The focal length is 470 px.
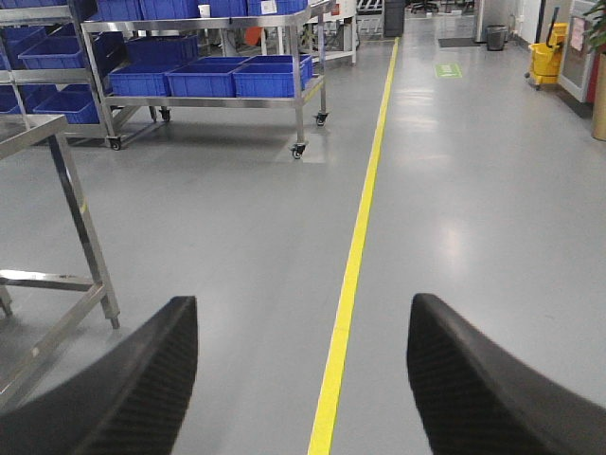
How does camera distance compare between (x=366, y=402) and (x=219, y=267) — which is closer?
(x=366, y=402)

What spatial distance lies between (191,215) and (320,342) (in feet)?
3.847

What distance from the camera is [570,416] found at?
0.221 feet

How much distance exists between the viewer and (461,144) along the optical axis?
3203 mm

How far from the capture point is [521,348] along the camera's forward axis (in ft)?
4.981

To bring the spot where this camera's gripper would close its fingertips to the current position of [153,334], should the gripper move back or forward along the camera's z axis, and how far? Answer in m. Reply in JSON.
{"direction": "back", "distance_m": 0.026}

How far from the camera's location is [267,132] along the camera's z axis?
12.046 feet

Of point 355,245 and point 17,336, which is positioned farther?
point 355,245

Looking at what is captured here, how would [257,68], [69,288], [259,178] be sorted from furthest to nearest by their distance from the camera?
1. [257,68]
2. [259,178]
3. [69,288]

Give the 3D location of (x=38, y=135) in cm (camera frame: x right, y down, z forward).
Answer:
(-71.2, -20.9, 127.1)

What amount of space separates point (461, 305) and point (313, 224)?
2.766 feet

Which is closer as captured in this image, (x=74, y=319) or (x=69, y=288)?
(x=74, y=319)

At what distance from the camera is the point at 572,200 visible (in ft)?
7.901

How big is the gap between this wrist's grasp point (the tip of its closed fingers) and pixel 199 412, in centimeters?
138.7

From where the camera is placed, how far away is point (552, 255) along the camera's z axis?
197.7cm

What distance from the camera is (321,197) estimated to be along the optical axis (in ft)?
8.456

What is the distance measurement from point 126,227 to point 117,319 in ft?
2.559

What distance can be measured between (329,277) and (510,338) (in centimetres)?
69.8

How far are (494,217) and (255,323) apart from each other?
1.312 m

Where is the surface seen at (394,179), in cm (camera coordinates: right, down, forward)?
(53.8, -19.2, 274.1)

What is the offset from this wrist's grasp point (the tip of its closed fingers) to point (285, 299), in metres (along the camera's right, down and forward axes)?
(-0.066, 0.305, 1.684)

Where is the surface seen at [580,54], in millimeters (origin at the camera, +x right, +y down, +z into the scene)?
(2113, -1201, 3580)

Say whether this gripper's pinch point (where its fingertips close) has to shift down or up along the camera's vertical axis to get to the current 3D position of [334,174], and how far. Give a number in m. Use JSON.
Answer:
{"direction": "up", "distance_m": 0.260}

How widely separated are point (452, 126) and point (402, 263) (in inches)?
75.71

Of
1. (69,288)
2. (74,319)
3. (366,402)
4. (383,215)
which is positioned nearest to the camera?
(366,402)

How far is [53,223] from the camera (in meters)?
2.483

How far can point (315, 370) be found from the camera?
4.848 feet
